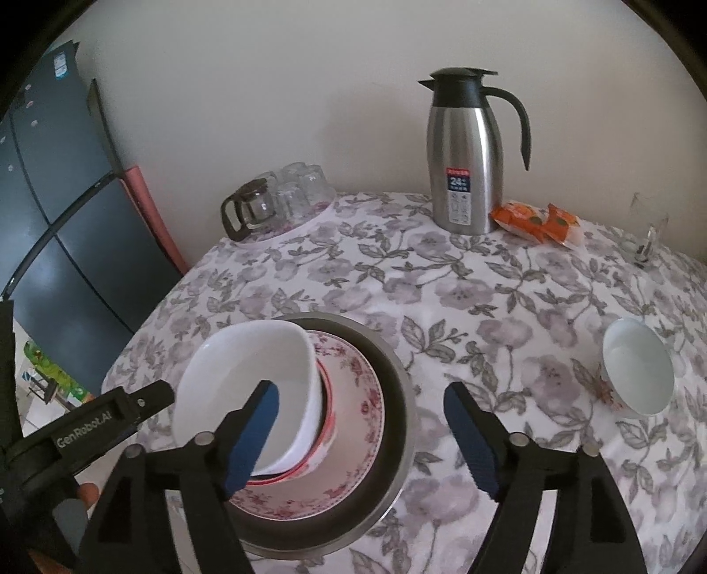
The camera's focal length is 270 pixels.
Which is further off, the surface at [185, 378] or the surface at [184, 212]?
The surface at [184, 212].
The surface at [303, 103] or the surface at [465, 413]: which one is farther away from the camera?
The surface at [303, 103].
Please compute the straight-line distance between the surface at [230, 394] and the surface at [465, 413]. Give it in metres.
0.180 m.
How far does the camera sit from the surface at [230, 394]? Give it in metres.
0.194 m.
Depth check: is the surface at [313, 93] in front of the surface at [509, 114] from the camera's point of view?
No.
